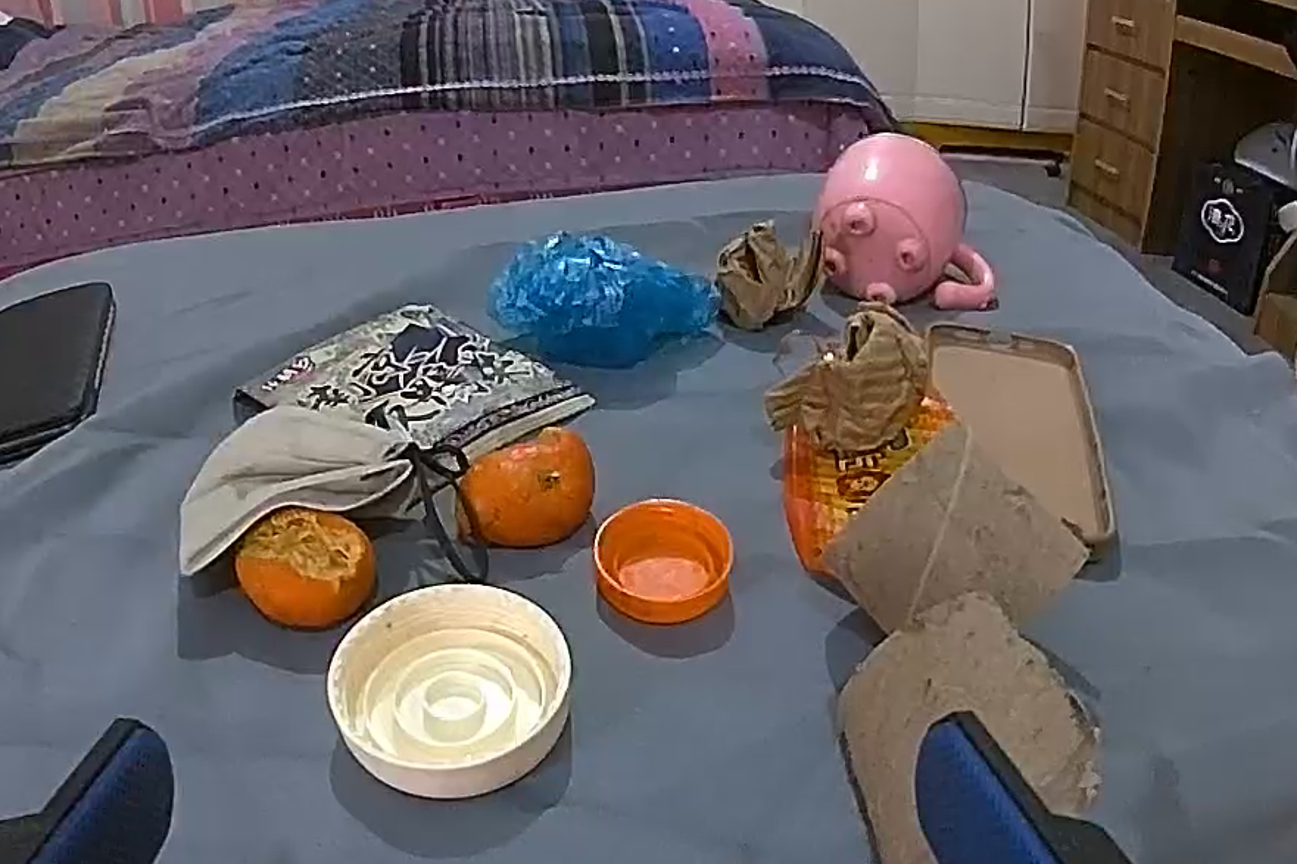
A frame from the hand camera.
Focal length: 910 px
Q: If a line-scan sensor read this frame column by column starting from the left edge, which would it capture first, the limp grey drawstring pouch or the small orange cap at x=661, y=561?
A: The limp grey drawstring pouch.
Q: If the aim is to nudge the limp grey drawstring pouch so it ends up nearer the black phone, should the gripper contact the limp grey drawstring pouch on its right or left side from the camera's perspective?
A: Right.
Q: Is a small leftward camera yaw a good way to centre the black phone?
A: Yes.
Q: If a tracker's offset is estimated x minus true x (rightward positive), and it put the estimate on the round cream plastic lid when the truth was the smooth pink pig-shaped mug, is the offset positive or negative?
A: Negative.
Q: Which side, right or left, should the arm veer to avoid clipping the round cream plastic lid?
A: Right.
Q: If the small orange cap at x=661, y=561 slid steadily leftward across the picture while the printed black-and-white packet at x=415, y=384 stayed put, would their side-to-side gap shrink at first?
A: Yes.
